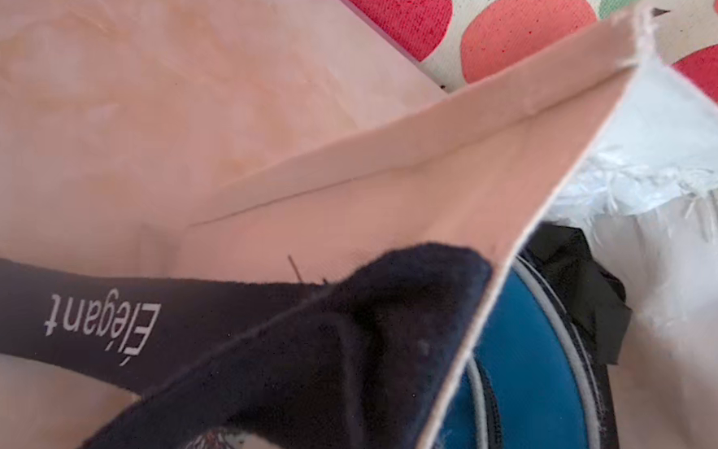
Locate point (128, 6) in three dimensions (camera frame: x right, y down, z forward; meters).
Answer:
(-0.127, -0.111, 0.305)

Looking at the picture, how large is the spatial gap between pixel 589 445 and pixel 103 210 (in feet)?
0.788

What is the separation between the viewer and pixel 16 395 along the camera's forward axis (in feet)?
0.746

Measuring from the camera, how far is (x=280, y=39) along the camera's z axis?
0.384m

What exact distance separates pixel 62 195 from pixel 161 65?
0.308ft

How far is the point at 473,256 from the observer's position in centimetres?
8.4

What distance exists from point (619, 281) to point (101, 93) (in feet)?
0.865

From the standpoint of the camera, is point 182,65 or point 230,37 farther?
point 230,37

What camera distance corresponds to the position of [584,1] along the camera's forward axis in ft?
1.553

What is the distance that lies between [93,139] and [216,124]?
7.5cm

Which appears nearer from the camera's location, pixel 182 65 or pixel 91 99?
pixel 91 99

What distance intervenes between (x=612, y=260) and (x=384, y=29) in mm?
338

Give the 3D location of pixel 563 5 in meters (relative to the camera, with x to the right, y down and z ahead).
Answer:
(0.169, -0.168, 0.476)

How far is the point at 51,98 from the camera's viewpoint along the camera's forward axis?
0.869ft

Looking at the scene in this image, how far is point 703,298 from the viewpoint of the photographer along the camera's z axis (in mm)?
225

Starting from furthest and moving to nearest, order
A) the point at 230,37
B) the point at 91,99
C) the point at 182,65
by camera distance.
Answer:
the point at 230,37
the point at 182,65
the point at 91,99

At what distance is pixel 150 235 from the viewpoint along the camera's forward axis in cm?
28.7

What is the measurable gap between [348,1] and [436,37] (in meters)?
0.103

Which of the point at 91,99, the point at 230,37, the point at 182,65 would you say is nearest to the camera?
the point at 91,99

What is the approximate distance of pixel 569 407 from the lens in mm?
196

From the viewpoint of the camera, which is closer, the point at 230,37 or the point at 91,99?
the point at 91,99

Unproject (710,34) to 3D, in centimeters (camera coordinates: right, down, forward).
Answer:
(30.3, -15.1, 49.7)

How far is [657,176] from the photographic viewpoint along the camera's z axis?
21.0 centimetres
